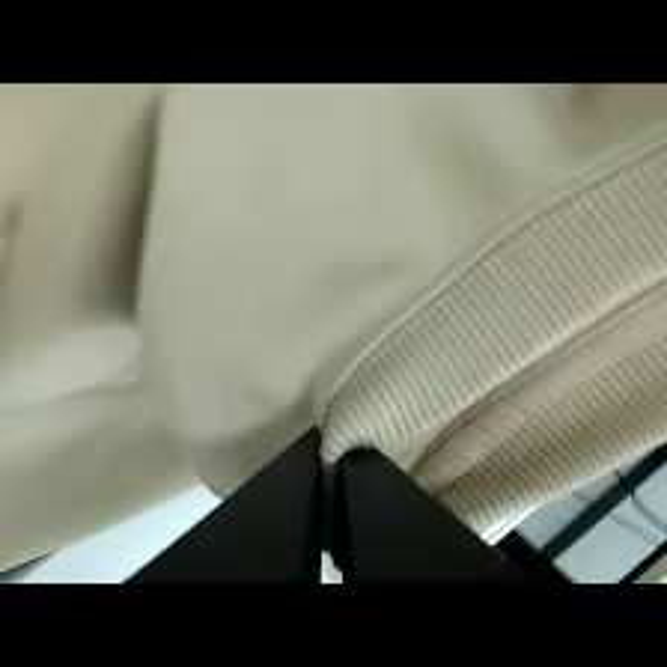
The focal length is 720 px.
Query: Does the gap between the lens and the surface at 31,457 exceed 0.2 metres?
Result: Yes.
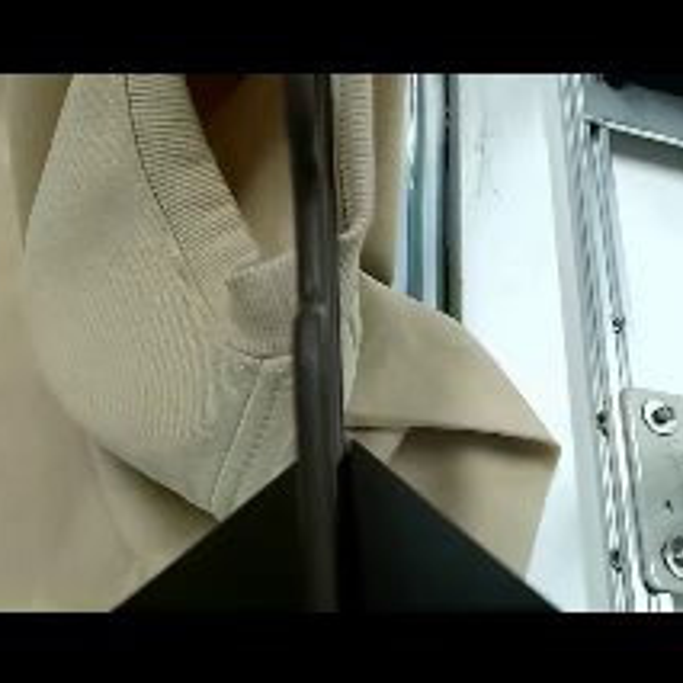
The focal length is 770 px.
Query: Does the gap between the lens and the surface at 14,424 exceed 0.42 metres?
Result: No.
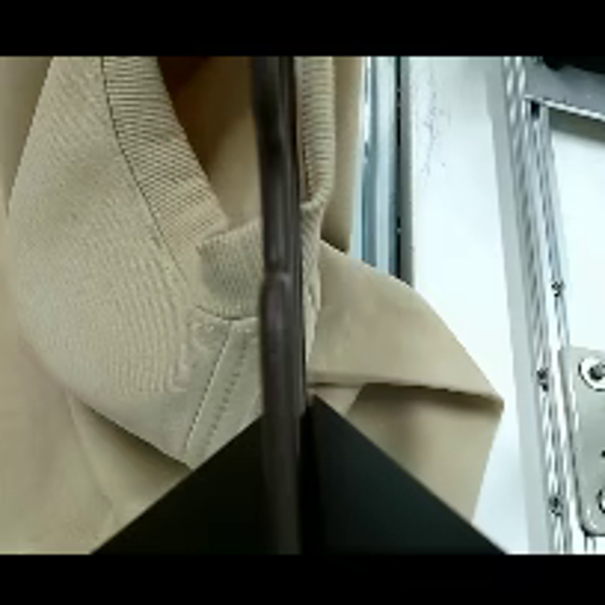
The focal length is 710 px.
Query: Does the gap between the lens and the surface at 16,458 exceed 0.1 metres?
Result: Yes.
